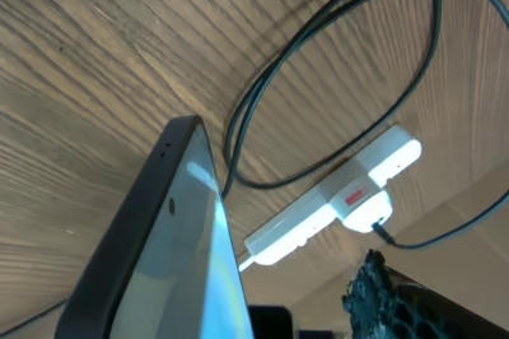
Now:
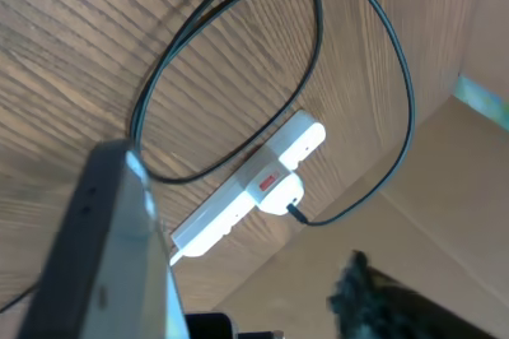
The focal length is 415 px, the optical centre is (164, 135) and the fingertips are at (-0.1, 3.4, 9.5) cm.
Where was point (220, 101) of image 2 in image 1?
[318, 109]
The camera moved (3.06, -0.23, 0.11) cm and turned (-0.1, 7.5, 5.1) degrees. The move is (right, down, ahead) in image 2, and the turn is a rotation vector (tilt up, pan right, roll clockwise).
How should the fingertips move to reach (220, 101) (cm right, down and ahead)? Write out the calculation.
In image 1: (318, 109)
Lens distortion: small
Corrected for the turn = (318, 109) rotated by (0.1, -7.5, -5.1) degrees = (256, 99)
Shift in x = 256 - 220 = 36 px
Pixels from centre = 256 - 164 = 92 px
Depth = (focal length · move right - pixels from centre · move ahead) / shift = (415 · 3.06 - 92 · 0.11) / 36 = (1269.9 - 10.12) / 36 = 1259.78 / 36 = 35.0 cm
Right of the camera = (x - centre x) · depth / focal length = (220 - 164) · 35.0 / 415 = 4.7 cm
Down from the camera = (y - centre y) · depth / focal length = (101 - 135) · 35.0 / 415 = -2.9 cm
From the fingertips = (right, down, depth) - fingertips = (4.7, -2.9, 35.0) - (-0.1, 3.4, 9.5) = (4.8, -6.3, 25.5) cm
Is that point where the fingertips would close? no
